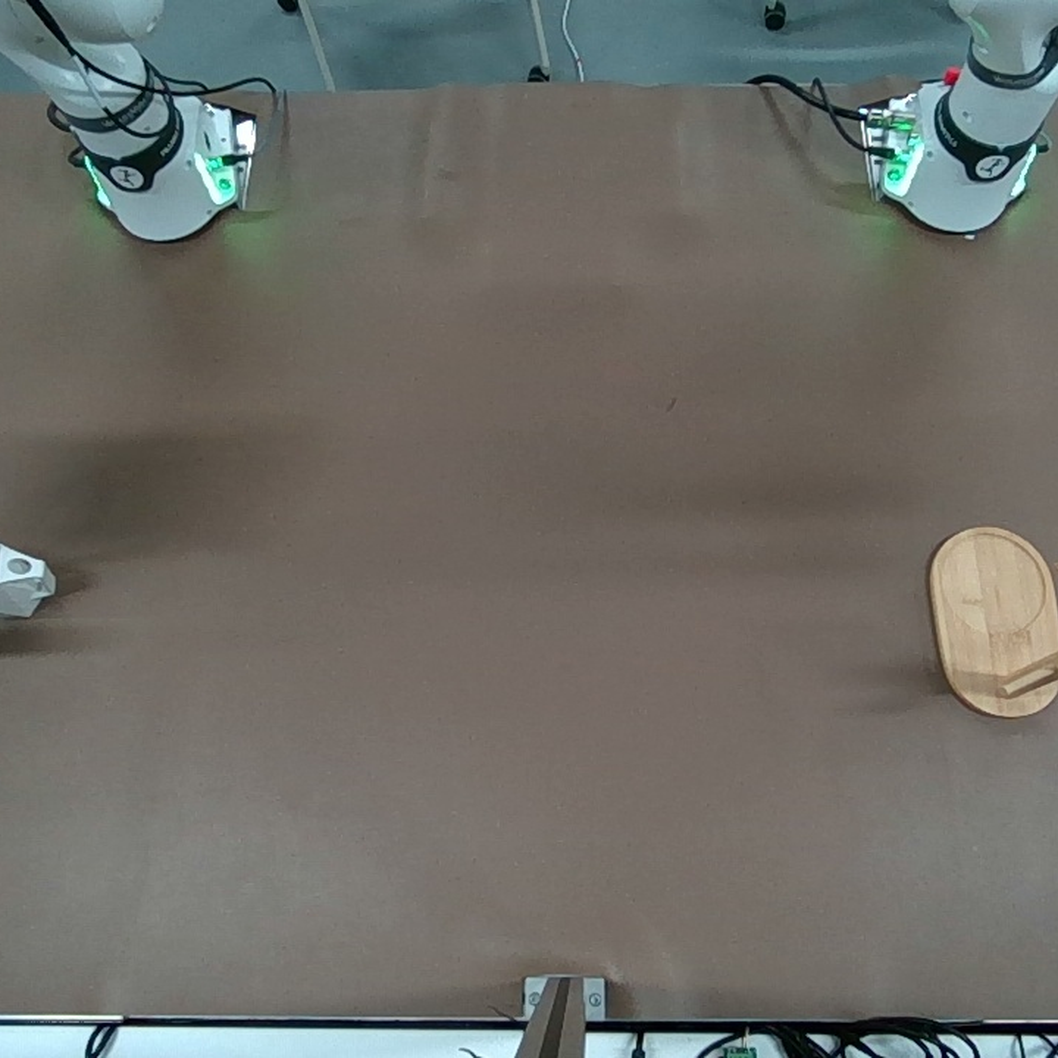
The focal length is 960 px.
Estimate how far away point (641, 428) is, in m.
1.19
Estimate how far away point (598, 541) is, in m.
1.14
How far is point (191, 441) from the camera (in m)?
1.19
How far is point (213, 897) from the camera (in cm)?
100.8
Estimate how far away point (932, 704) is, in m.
1.06
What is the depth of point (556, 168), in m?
1.32
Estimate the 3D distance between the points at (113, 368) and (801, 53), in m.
2.00
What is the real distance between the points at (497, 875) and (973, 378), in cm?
83.0
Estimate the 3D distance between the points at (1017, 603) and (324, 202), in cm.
102.6
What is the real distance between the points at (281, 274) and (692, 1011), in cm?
102.0
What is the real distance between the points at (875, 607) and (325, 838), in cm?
66.3
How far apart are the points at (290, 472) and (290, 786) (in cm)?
37.9
